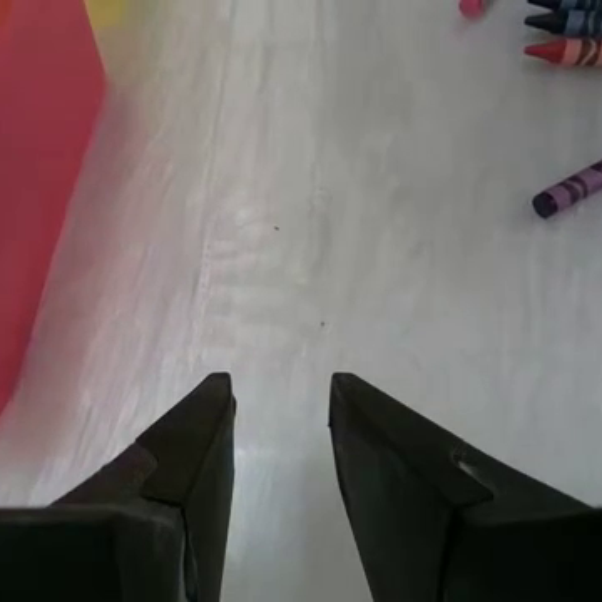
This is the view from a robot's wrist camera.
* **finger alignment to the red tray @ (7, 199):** left 8 centimeters, then up 3 centimeters
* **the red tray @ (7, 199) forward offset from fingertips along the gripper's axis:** 7 centimeters
